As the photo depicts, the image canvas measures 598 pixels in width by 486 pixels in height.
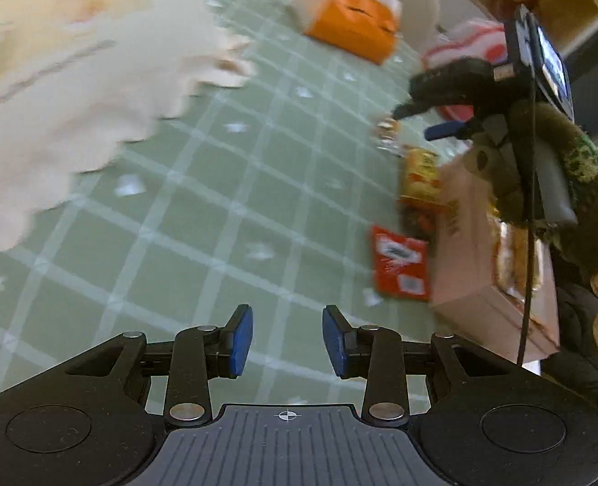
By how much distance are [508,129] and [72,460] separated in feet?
0.999

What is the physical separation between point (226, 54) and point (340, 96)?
0.480 ft

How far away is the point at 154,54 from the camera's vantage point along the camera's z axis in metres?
0.208

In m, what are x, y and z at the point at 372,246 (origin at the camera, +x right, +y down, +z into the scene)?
(0.064, 0.003, 0.291)

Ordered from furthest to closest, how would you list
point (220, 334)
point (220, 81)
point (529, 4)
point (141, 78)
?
point (529, 4) > point (220, 81) > point (141, 78) > point (220, 334)

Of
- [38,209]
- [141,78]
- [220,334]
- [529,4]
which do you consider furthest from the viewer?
[529,4]

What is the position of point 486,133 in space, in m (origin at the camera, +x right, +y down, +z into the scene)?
(0.164, -0.093, 0.250)

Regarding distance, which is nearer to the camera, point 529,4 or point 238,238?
point 238,238

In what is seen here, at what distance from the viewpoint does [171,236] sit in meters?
0.200

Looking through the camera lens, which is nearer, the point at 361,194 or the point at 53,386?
the point at 53,386

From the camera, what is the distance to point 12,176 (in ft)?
0.469

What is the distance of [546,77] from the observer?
181mm

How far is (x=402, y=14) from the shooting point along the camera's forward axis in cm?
94.3

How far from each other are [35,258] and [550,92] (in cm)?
36.9

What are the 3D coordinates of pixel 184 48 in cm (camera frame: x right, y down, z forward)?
(-9.3, -16.0, 23.4)

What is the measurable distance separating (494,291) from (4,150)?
0.357 metres

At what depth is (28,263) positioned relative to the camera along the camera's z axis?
14.5 cm

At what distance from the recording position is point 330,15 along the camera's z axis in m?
0.369

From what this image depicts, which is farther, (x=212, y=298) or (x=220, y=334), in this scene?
(x=212, y=298)

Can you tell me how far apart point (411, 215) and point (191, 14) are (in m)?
0.284

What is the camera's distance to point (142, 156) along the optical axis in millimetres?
211

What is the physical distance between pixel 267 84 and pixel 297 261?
18.6cm

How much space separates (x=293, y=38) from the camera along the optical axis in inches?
14.84
